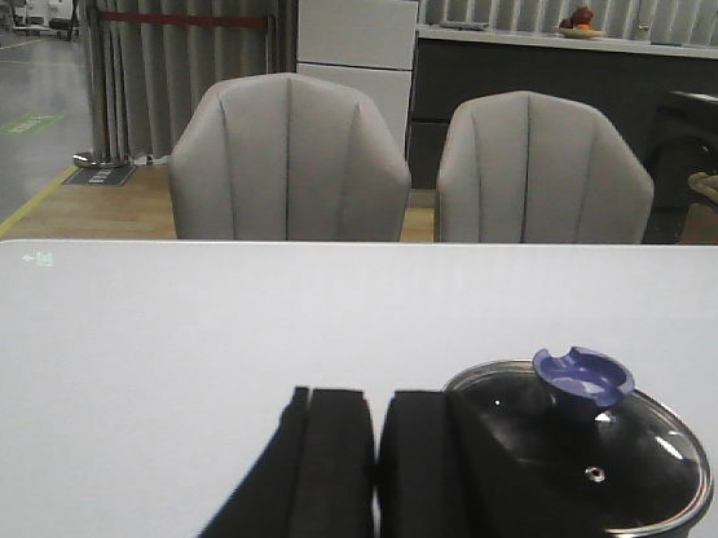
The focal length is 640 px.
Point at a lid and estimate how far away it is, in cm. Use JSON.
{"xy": [630, 462], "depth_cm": 38.1}
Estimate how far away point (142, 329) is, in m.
0.67
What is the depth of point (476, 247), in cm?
96.8
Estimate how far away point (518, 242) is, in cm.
130.9
